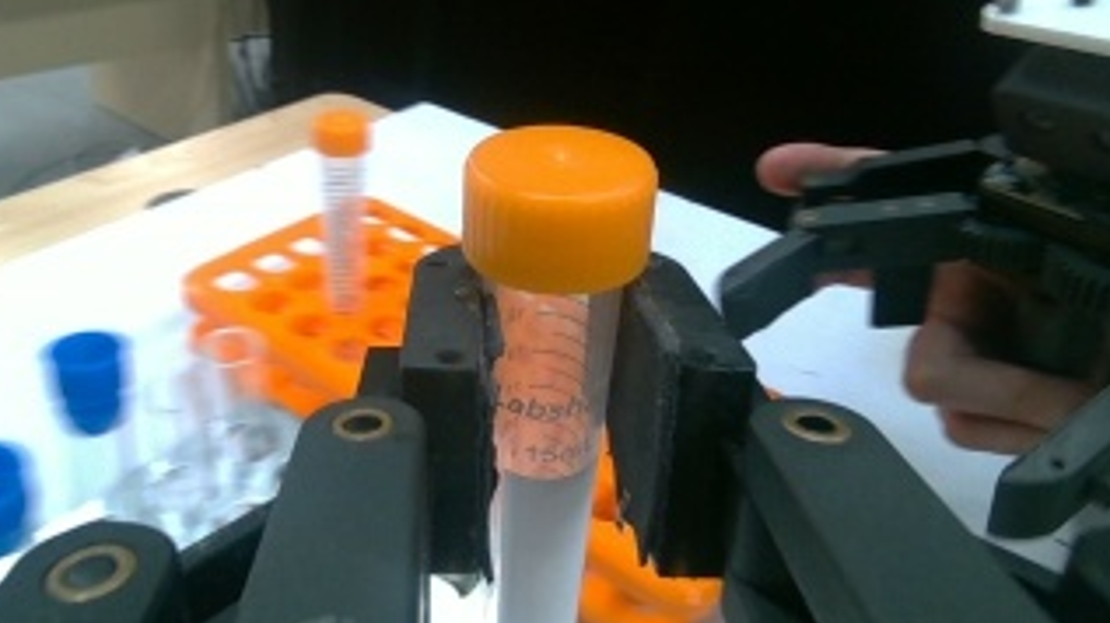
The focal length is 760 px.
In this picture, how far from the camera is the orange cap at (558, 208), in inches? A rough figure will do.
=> 3 in.
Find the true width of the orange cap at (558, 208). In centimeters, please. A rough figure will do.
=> About 2 cm across.
